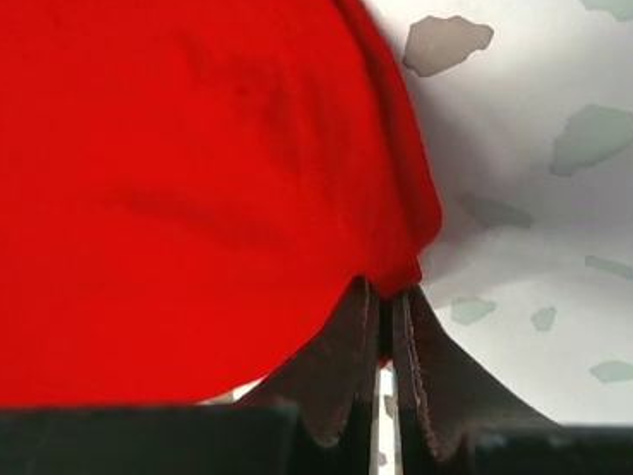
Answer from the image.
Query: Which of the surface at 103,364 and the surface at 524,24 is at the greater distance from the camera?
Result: surface at 103,364
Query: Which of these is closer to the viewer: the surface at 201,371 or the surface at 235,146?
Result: surface at 235,146
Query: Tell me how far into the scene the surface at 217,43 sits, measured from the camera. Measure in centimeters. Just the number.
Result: 15.8
